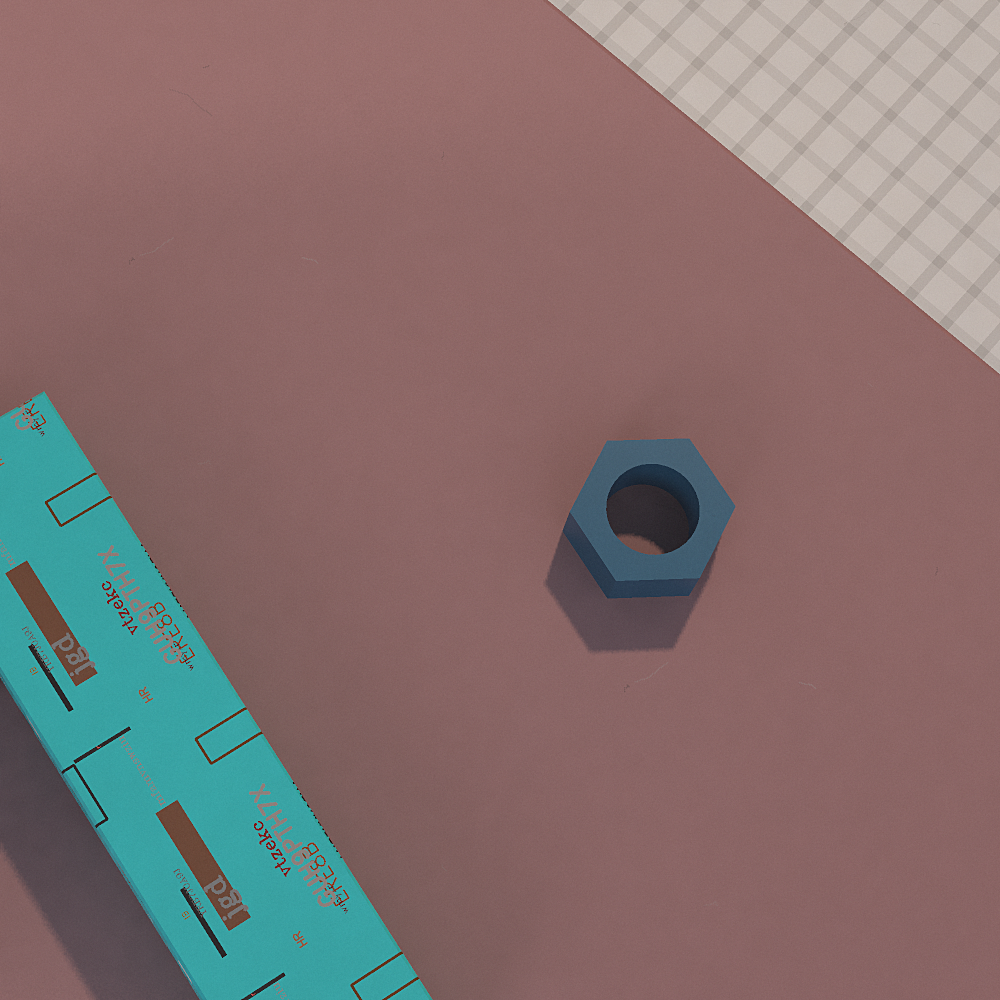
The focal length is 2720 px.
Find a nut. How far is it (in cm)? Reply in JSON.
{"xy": [669, 475], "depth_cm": 72.9}
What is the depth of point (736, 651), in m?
0.73
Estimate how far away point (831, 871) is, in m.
0.72
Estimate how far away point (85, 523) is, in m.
0.69
